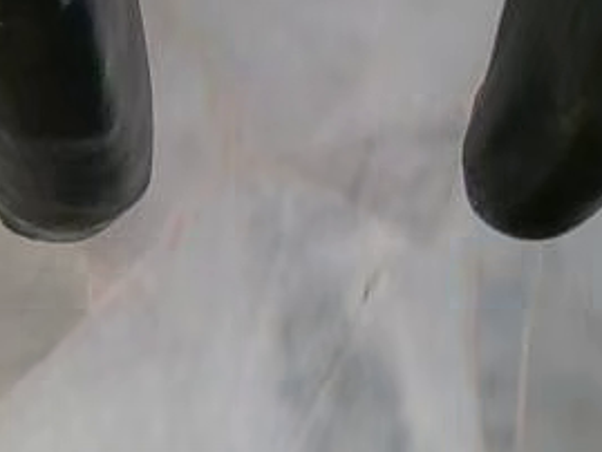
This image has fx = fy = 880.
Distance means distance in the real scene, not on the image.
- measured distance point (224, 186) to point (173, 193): 1.4 inches
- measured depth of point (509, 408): 25.6 inches
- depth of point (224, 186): 23.8 inches
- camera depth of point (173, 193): 23.5 inches
